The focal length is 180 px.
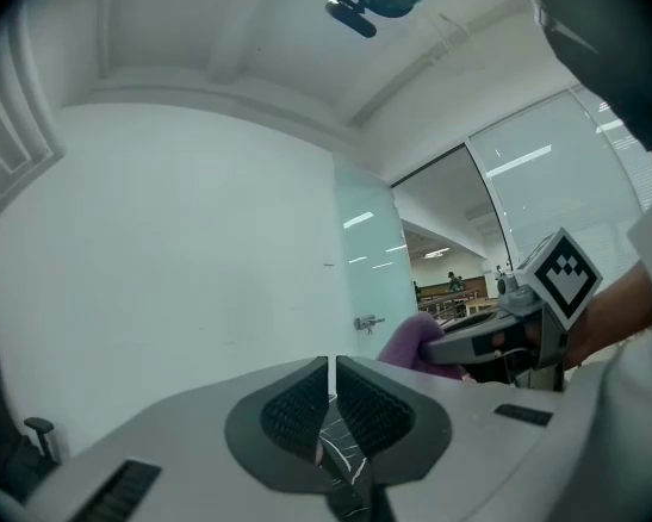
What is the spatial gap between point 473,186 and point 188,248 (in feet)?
8.12

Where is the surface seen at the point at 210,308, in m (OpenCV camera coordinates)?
(-0.548, 0.216, 0.755)

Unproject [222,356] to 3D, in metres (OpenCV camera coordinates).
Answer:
(-0.493, 0.446, 0.718)

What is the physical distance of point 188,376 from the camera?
23.95 inches

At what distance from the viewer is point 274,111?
1308mm

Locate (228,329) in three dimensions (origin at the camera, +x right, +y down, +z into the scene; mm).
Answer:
(-473, 324, 772)

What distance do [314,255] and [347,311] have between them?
17.13 inches

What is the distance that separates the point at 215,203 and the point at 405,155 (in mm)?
1819

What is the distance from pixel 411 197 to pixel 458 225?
1.36 metres

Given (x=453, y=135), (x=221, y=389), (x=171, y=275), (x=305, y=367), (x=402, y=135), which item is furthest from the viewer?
(x=402, y=135)

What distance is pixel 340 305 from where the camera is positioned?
115.2cm

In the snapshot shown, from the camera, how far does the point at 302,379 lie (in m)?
0.08

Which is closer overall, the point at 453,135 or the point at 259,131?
the point at 259,131

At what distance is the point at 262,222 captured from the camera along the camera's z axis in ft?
3.30

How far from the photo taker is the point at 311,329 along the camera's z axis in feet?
3.29

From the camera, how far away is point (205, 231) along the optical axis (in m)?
0.82

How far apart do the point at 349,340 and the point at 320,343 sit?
0.754 feet

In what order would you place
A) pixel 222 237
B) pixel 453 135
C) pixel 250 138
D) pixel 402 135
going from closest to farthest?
pixel 222 237 → pixel 250 138 → pixel 453 135 → pixel 402 135

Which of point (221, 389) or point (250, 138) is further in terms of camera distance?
point (250, 138)

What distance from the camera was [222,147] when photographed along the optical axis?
942 mm

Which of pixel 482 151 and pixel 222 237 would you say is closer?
pixel 222 237

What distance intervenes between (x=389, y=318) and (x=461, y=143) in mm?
1708

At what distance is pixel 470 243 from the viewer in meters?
2.93
